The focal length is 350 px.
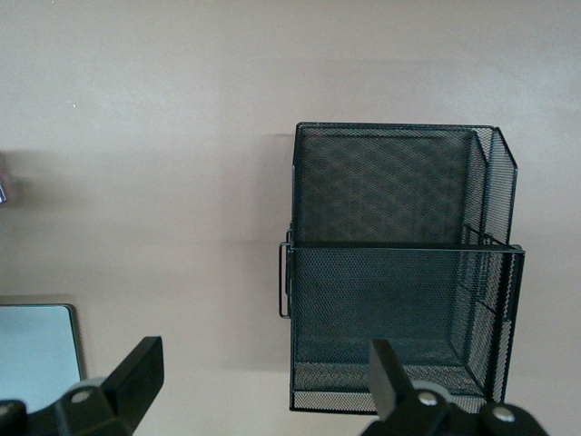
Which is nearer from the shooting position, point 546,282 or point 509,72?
point 509,72

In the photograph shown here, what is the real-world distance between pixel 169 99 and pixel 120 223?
0.201 m

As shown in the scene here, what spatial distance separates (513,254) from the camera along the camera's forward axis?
36.6 centimetres

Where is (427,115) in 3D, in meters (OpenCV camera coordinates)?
(0.188, -0.145, 0.490)

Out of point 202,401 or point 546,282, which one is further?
point 202,401

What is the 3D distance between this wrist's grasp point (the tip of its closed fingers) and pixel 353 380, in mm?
331

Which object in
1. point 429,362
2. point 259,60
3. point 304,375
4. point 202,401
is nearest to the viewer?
point 304,375

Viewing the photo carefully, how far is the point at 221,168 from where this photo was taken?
1.681ft

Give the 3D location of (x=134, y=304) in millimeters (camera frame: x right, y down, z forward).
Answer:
(-252, 136, 557)

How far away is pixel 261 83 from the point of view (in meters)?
0.489

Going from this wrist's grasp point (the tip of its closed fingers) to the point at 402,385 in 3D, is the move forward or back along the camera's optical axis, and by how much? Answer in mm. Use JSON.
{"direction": "back", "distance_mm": 48}

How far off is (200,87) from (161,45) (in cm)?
7.7

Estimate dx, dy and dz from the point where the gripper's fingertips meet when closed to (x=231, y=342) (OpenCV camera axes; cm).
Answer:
(-8.8, 13.9, 40.1)

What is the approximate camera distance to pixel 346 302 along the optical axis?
21.26 inches

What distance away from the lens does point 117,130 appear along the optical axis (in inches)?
19.96

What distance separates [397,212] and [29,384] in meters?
0.664

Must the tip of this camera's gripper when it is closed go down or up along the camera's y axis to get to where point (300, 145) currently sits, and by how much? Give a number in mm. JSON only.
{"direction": "up", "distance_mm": 162}

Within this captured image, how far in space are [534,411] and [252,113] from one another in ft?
2.127

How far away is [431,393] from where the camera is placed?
0.107 metres

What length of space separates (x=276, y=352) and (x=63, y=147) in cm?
45.1

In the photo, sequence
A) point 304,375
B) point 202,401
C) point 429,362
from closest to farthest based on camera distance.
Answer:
point 304,375 < point 429,362 < point 202,401

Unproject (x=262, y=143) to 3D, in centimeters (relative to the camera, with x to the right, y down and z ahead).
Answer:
(-4.3, -10.8, 50.4)

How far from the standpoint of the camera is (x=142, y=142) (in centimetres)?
50.9

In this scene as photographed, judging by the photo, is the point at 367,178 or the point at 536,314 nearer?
the point at 367,178

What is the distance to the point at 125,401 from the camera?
0.380ft

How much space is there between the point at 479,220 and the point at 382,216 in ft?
0.416

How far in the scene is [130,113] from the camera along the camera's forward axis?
19.77 inches
